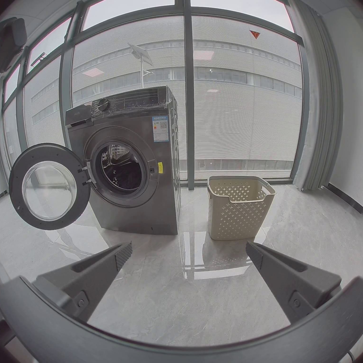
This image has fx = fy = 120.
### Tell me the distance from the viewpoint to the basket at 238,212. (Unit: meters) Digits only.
0.599

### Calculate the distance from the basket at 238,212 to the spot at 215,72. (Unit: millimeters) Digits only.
1225

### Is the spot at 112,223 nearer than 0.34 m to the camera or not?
no

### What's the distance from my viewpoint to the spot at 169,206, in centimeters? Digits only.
66.2

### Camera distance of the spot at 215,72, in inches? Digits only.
35.0

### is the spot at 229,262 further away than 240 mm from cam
yes

